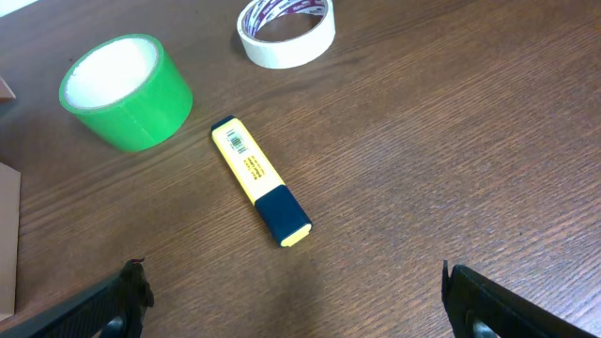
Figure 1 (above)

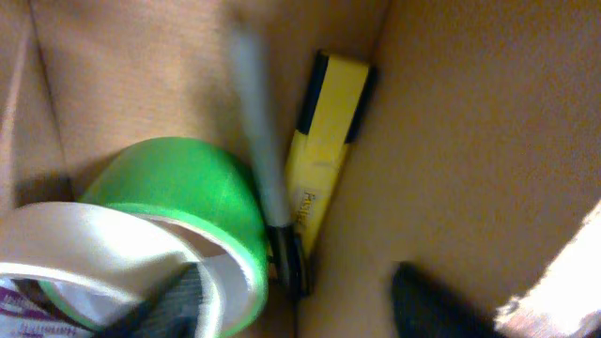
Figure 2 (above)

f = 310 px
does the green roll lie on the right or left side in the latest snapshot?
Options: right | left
left
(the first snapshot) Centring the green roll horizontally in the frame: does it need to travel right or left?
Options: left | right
right
